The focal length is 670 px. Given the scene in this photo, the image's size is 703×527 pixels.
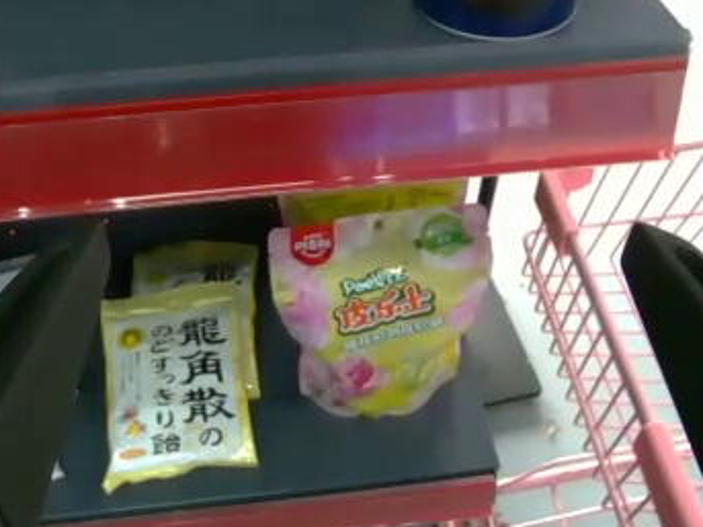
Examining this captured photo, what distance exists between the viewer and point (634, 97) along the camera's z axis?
0.885ft

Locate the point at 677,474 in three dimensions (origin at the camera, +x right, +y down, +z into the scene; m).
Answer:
(0.173, 0.113, 0.365)

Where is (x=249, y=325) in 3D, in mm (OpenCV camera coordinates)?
(-102, 62, 662)

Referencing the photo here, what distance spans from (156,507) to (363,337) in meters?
0.23

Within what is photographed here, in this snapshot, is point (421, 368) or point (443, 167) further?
point (421, 368)

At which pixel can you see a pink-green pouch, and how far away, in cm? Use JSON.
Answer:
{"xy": [380, 308], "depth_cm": 53.8}

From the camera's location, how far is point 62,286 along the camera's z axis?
0.330ft

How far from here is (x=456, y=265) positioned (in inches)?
20.86

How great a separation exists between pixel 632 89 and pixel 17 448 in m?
0.26

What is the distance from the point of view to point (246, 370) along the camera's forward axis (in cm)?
63.6

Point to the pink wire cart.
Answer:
[691, 505]

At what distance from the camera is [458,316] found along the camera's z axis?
564 mm

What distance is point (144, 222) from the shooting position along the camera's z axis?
678 millimetres

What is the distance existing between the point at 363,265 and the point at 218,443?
0.21m

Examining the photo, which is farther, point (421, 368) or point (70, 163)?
point (421, 368)

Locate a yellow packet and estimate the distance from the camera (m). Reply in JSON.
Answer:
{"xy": [179, 390], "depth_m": 0.602}

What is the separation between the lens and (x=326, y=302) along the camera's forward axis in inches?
20.66

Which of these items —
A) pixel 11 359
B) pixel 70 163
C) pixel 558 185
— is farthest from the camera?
pixel 558 185

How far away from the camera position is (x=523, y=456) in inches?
45.43

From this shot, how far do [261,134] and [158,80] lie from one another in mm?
41
